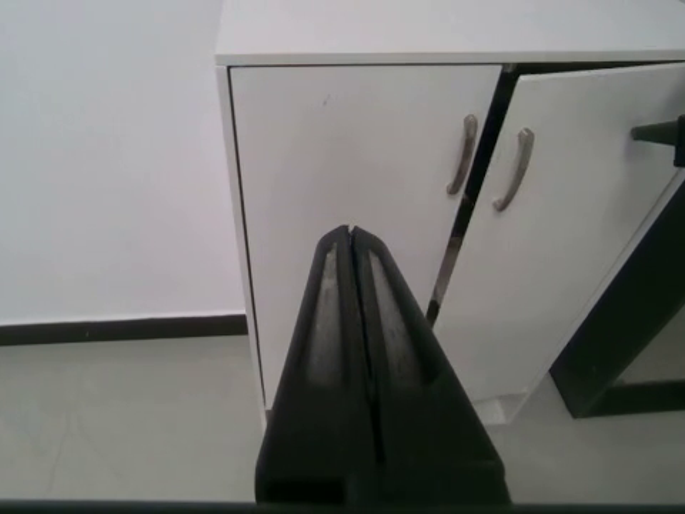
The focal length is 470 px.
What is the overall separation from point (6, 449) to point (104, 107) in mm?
711

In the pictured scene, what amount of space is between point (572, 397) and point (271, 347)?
0.70 m

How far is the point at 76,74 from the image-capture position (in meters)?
0.65

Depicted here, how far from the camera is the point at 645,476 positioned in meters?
0.99

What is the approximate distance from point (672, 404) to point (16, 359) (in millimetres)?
1473

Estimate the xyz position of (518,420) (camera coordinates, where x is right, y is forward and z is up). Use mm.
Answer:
(383, 1043, -357)

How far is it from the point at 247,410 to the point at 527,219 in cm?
69.4

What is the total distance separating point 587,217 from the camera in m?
0.59

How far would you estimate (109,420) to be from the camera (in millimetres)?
938

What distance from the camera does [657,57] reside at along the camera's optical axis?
17.70 inches

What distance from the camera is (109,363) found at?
1020 mm

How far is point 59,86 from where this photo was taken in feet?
2.14

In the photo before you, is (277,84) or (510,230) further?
(510,230)

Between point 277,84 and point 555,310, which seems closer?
point 277,84

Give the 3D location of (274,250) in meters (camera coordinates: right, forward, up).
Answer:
(-0.080, 0.544, 0.007)

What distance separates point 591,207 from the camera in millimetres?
580

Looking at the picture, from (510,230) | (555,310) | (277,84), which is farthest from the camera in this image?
(555,310)

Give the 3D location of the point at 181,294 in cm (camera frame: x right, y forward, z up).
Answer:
(-34.8, 99.2, -8.2)

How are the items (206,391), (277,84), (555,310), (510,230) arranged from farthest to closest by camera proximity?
(206,391)
(555,310)
(510,230)
(277,84)

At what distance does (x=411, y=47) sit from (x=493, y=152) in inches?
5.98

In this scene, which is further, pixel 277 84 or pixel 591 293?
pixel 591 293

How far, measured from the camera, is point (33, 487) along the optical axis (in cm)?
84.2

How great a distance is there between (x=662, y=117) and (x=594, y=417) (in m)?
0.79
